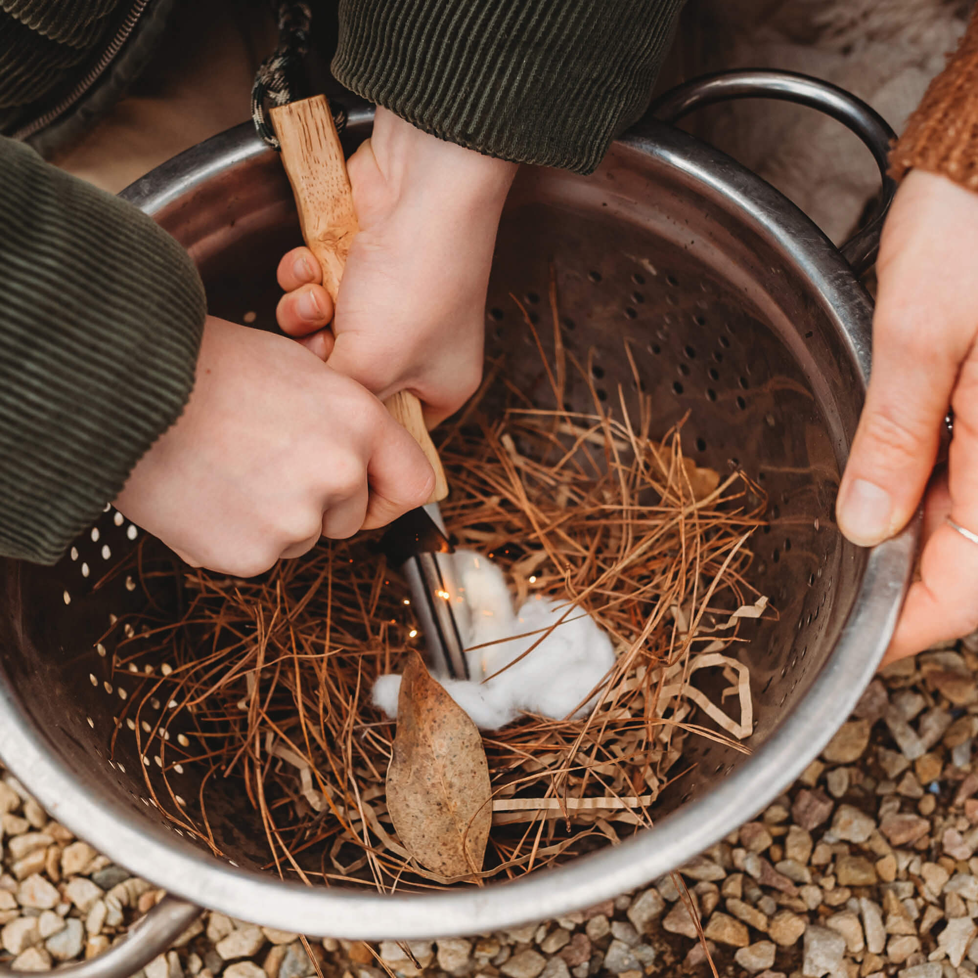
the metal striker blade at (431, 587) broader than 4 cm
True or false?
false
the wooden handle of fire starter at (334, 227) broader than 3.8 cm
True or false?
false
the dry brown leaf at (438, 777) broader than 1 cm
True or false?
true
